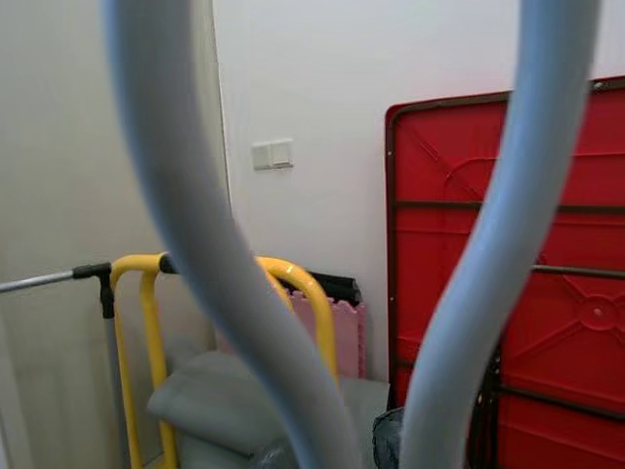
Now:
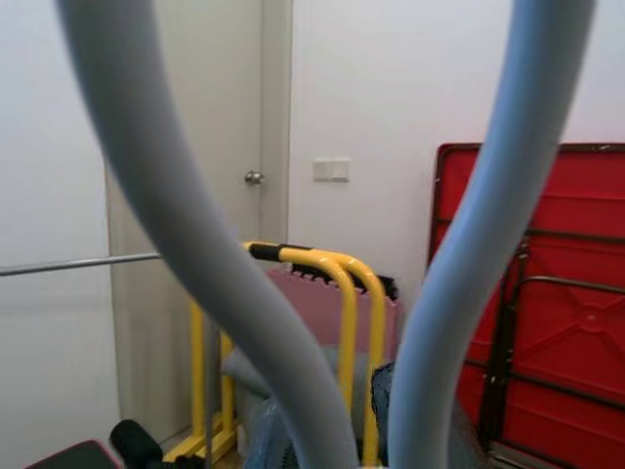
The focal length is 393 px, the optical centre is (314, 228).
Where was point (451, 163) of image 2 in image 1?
[404, 131]
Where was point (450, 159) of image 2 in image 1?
[403, 125]
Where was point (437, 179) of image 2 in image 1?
[388, 152]
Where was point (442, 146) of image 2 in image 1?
[391, 108]
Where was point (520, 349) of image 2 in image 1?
[511, 354]
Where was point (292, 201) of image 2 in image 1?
[233, 196]
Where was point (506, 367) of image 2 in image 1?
[494, 381]
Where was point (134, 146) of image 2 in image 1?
on the gripper
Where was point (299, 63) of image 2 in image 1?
[217, 28]
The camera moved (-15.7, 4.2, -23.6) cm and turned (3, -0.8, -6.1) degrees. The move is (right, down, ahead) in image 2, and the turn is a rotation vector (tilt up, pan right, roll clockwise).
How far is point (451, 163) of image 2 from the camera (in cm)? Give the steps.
In image 1: (404, 131)
Lens distortion: small
Corrected for the turn = (404, 131) rotated by (-3, 0.8, 6.1) degrees = (417, 163)
Disparity in x = 417 - 451 = -34 px
Pixels from centre = 417 - 314 = 103 px
Depth = (focal length * move right - pixels from centre * move ahead) / disparity = (393 * (-15.7) - 103 * (-23.6)) / (-34) = (-6170.1 - (-2430.8)) / (-34) = -3739.3 / (-34) = 110.0 cm
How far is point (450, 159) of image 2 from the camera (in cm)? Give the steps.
In image 1: (403, 125)
Lens distortion: small
Corrected for the turn = (403, 125) rotated by (-3, 0.8, 6.1) degrees = (417, 157)
Disparity in x = 417 - 450 = -33 px
Pixels from centre = 417 - 314 = 103 px
Depth = (focal length * move right - pixels from centre * move ahead) / disparity = (393 * (-15.7) - 103 * (-23.6)) / (-33) = (-6170.1 - (-2430.8)) / (-33) = -3739.3 / (-33) = 113.3 cm
